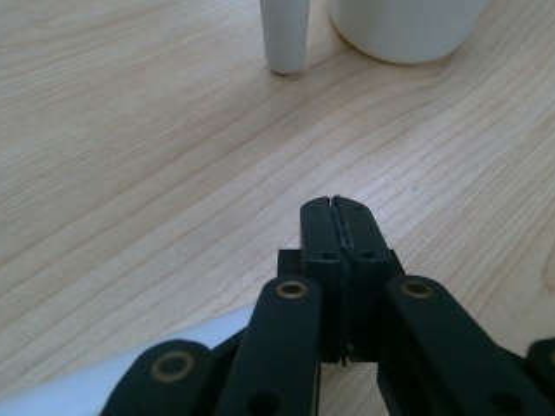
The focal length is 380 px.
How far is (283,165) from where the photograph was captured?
6.08 inches

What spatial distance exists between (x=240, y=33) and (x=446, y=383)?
0.177 meters

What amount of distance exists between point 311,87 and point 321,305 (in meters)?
0.125

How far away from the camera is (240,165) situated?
0.154m

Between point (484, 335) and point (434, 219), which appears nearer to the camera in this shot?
point (484, 335)

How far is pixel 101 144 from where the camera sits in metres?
0.158

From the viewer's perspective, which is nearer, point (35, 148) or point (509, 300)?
point (509, 300)

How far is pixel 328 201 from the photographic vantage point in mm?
106

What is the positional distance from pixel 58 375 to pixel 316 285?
0.331ft

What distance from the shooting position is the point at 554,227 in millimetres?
143

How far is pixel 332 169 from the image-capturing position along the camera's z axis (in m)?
0.154

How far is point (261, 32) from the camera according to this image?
0.184 metres

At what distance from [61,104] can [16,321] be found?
0.299 feet

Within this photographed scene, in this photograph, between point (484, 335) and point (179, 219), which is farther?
point (179, 219)

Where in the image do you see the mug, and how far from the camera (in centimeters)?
(410, 26), 15.5 centimeters

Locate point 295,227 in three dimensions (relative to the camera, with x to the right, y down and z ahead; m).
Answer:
(0.007, 0.008, 0.143)

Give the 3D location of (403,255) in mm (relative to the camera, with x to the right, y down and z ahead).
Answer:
(47, 18, 139)

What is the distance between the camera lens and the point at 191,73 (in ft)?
0.568
